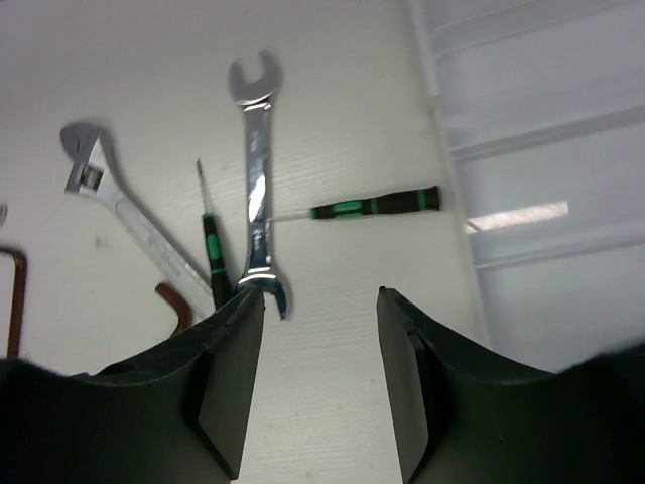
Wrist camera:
### Which side of the open-end wrench seen at (x=257, y=182), left or right as the camera sees it, would you poke so that it slides farther from the screwdriver seen at (x=378, y=207)?
Right

### On a mirror-reversed display of this view, which side of the open-end wrench seen at (x=257, y=182) would the screwdriver seen at (x=378, y=207) show up on, right or left?
Left

